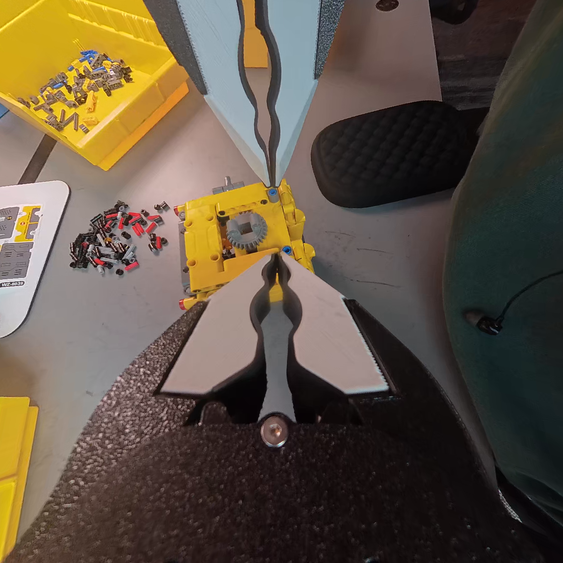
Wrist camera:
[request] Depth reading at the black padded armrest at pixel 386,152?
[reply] The black padded armrest at pixel 386,152 sits about 27 centimetres away.
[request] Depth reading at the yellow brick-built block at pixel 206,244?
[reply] The yellow brick-built block at pixel 206,244 sits about 17 centimetres away.
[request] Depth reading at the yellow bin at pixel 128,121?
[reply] The yellow bin at pixel 128,121 sits about 32 centimetres away.
